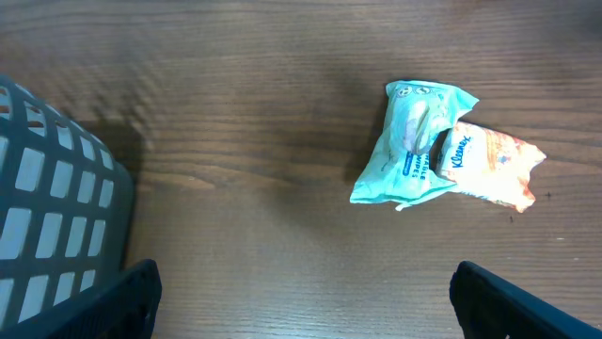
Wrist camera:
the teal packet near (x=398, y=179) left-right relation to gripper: right
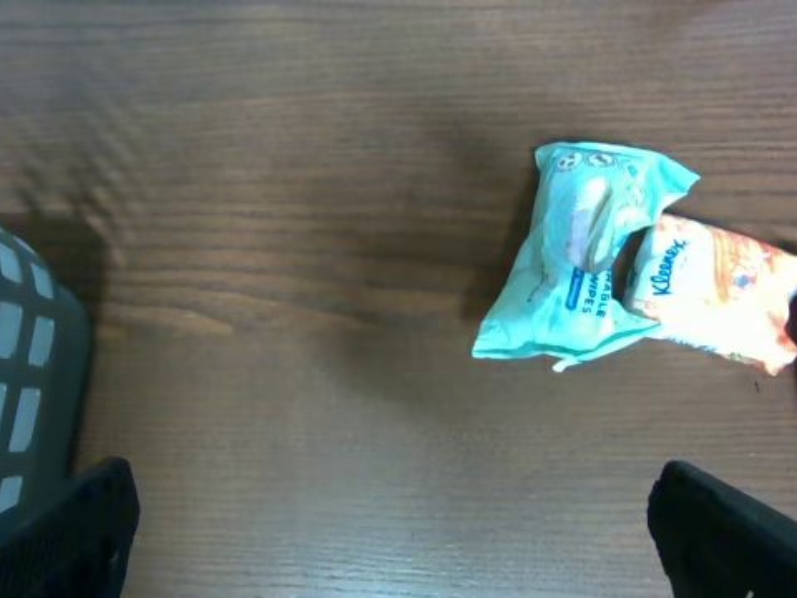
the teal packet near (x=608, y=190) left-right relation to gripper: right
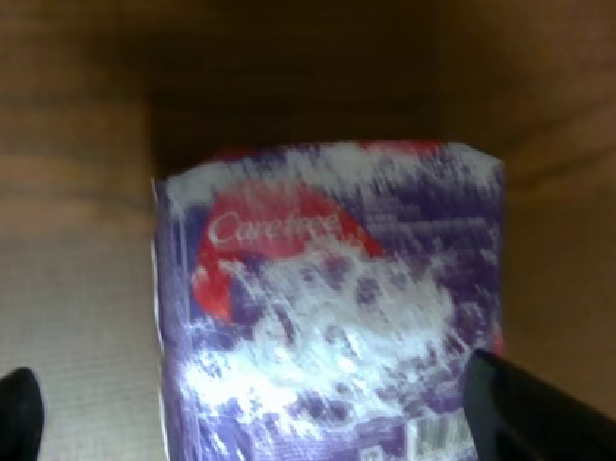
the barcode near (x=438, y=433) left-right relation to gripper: right
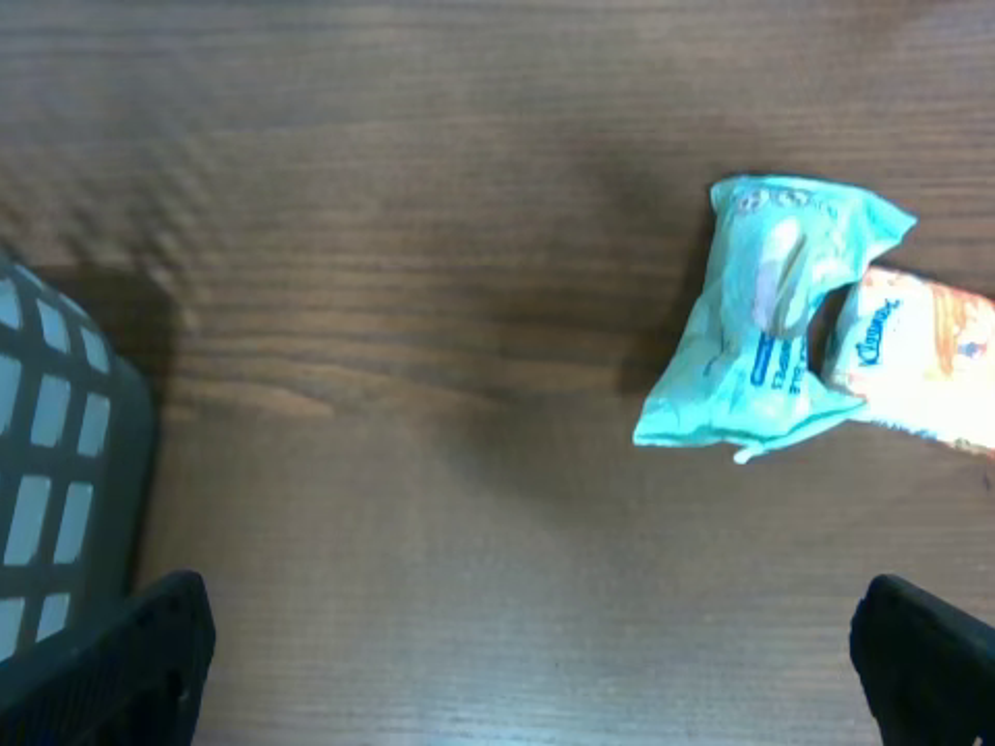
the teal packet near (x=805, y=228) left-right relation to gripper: right
